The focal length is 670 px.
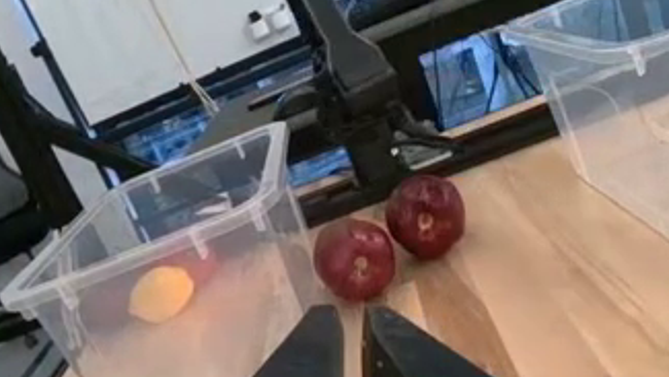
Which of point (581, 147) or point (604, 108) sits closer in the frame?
point (604, 108)

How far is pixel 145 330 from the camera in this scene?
0.41 meters

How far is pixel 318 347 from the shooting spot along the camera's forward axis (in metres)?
0.09

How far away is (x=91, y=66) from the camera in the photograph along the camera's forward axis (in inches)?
133.66

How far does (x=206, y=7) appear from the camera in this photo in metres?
3.34

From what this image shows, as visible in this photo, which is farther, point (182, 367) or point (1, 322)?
point (1, 322)

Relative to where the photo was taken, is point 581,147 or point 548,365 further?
point 581,147

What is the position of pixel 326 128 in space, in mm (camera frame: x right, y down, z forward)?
(-10, -65, 743)

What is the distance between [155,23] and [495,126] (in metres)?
2.85

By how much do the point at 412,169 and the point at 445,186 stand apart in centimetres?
18.8

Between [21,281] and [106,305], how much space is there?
0.267 ft

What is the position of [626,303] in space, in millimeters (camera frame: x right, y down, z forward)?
(180, 72, 419)

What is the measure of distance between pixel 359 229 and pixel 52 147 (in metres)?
0.41

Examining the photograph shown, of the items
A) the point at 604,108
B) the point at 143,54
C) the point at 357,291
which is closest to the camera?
the point at 604,108

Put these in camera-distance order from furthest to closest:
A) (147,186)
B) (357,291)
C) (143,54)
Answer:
(143,54) > (147,186) > (357,291)

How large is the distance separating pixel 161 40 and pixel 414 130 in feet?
9.37

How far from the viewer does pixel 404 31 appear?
0.96 meters

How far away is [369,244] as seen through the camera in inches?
21.26

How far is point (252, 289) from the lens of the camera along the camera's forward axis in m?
0.41

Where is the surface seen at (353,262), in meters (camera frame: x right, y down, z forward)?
(0.014, 0.060, 0.534)

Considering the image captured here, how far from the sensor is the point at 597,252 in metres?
0.49

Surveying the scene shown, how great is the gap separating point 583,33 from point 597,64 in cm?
19.5

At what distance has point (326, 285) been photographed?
549 millimetres
